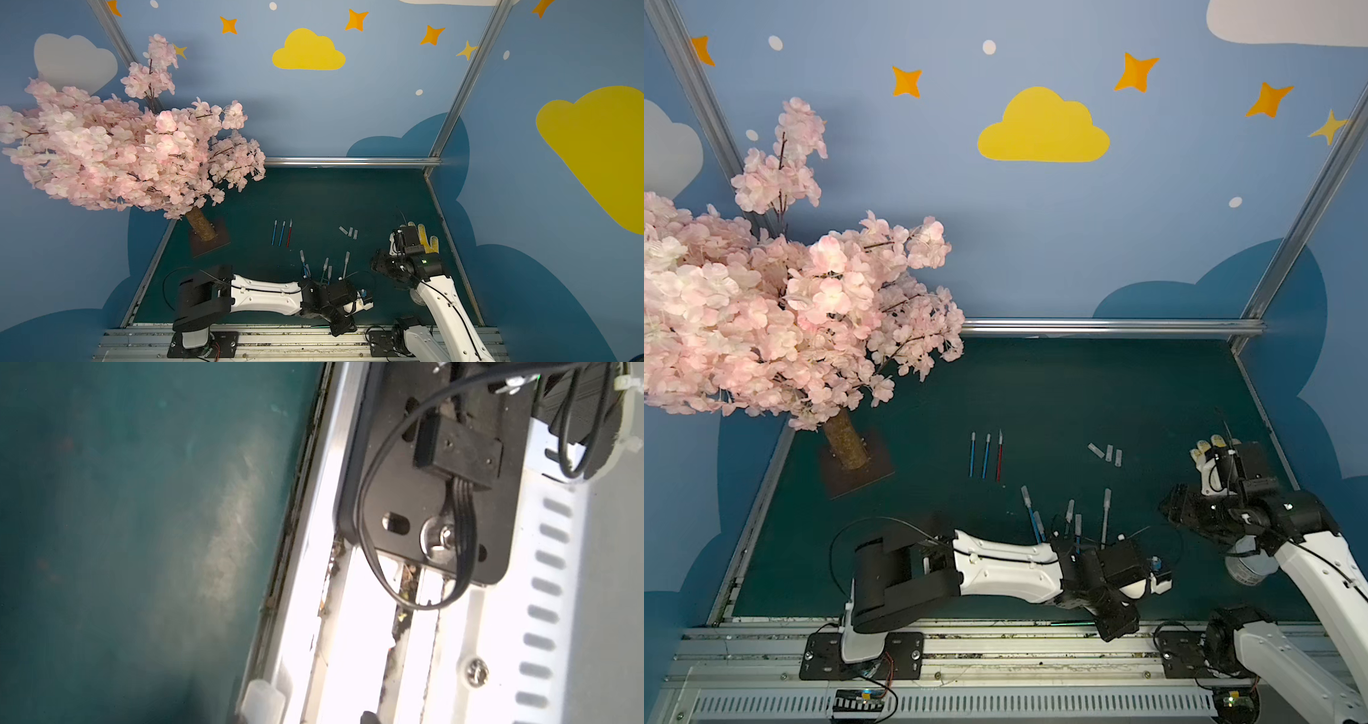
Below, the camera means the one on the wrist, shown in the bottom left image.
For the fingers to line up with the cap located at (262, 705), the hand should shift 12 mm to the left.
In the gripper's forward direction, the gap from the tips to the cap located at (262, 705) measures 11 mm.
